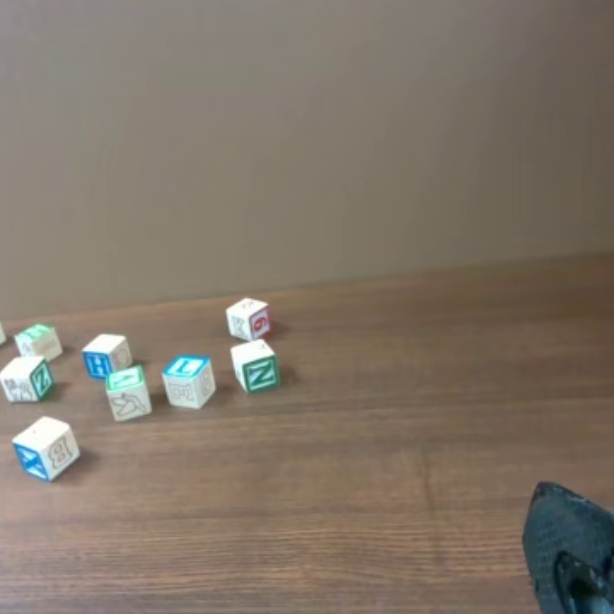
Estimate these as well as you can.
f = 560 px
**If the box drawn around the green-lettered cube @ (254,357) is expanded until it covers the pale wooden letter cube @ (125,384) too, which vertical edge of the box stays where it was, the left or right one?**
right

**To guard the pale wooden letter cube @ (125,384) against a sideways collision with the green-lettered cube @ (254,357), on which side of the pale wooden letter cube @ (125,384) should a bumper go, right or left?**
right

